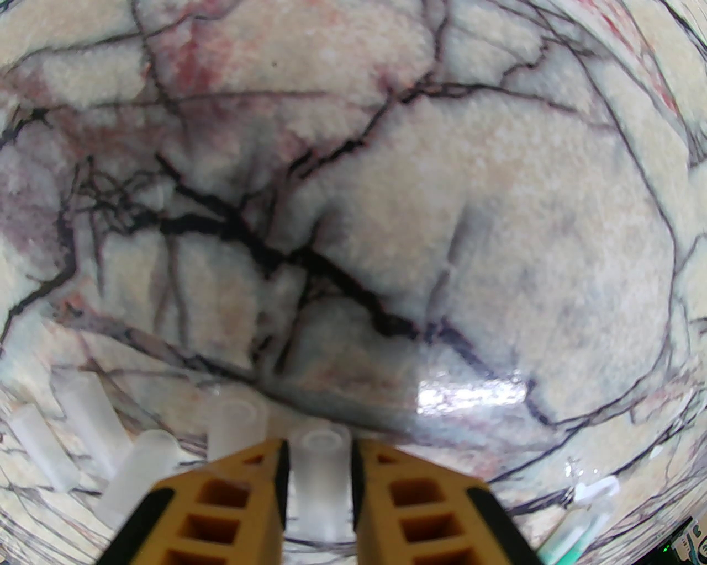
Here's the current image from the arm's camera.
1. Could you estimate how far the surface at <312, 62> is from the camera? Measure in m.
0.071 metres from the camera.
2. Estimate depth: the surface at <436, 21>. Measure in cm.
Estimated at 6.7 centimetres.
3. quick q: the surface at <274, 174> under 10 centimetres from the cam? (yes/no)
Yes.
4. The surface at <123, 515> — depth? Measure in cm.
Its depth is about 6.5 centimetres.
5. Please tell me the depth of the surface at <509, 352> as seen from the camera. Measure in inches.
3.5 inches, roughly.
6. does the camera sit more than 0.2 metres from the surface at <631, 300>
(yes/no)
No.
